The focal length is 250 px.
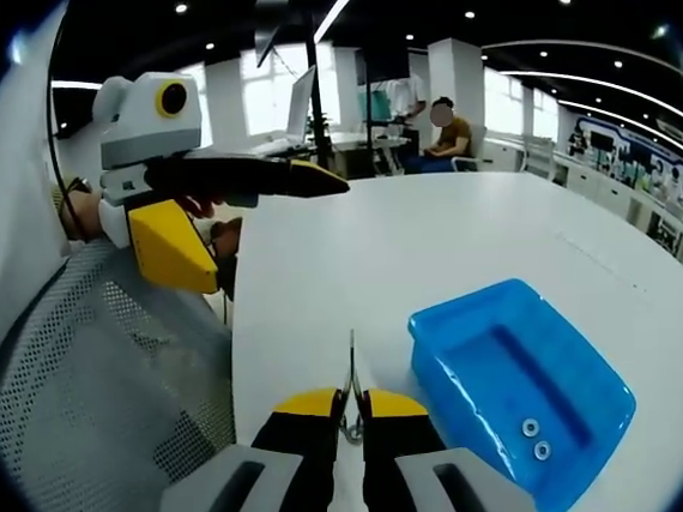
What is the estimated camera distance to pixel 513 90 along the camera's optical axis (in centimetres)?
364.1

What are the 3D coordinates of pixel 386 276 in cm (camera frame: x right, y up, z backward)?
(5.4, -2.4, -30.1)

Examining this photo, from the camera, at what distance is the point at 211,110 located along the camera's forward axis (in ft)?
10.519

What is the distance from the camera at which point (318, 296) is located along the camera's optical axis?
0.906 feet

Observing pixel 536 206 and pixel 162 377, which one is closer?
pixel 162 377

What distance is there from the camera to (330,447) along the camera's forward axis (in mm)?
61

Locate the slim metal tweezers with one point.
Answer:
(352, 373)

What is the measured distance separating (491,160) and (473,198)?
9.440ft

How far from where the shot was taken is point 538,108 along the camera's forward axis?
150.65 inches

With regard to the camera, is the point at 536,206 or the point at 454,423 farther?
the point at 536,206

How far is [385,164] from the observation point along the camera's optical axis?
7.500 feet

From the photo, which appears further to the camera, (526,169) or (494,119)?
(494,119)

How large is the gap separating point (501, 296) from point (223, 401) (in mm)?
264

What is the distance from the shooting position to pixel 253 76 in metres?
3.124

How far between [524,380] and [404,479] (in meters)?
0.180

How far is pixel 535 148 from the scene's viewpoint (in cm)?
194.3

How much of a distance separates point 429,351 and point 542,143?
114.96 inches

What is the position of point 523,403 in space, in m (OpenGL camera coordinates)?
(0.139, -0.112, -0.133)
